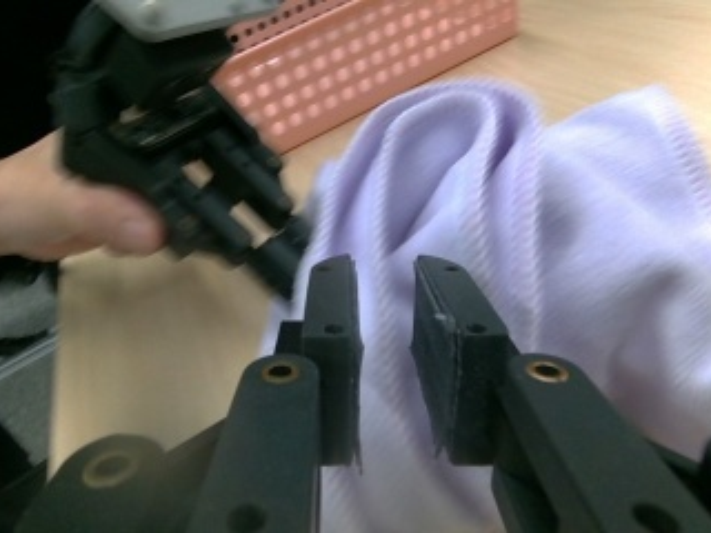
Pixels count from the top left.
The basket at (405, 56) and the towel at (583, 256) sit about 30.7 cm from each other.
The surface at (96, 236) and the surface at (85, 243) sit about 4.9 cm from each other.
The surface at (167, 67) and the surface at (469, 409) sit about 16.0 cm from each other.
